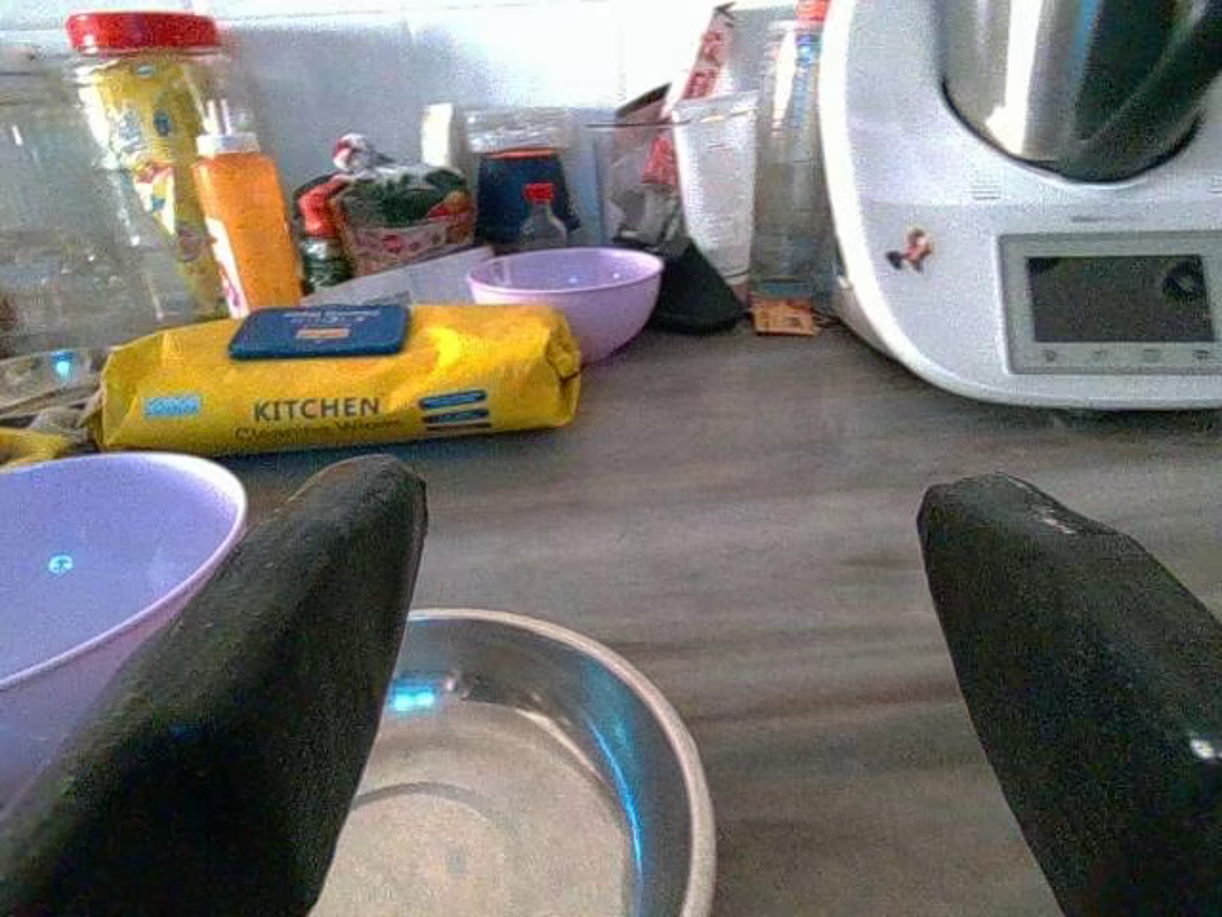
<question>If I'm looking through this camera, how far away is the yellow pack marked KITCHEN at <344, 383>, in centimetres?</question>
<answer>38.9</answer>
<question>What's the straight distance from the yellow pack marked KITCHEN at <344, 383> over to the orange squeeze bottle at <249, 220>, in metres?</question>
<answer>0.200</answer>
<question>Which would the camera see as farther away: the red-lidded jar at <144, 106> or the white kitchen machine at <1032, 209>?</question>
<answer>red-lidded jar</answer>
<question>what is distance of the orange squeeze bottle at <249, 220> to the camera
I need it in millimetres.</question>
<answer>511</answer>
